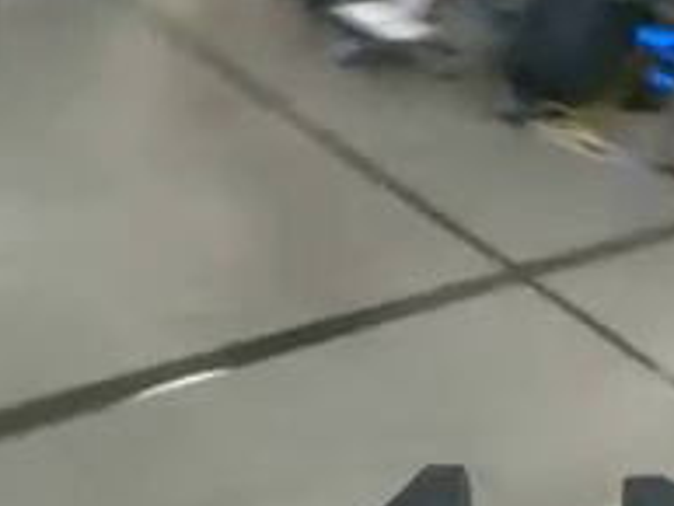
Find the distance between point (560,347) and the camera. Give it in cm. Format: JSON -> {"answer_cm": 276.9}
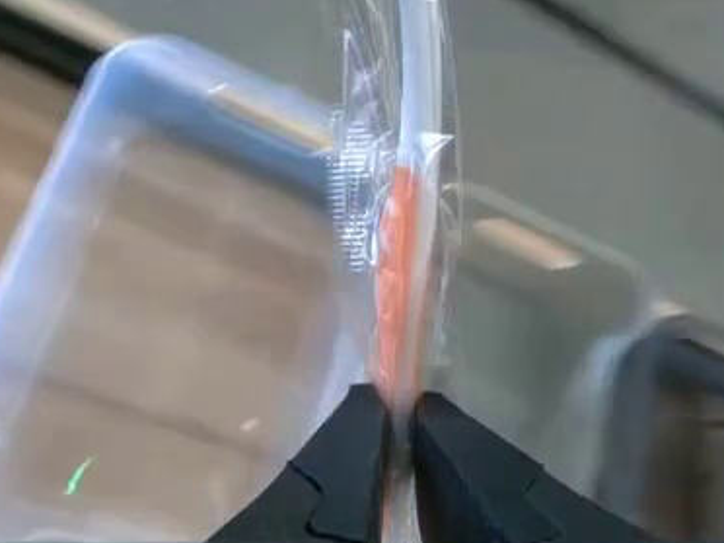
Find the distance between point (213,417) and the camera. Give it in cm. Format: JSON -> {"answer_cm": 30.3}
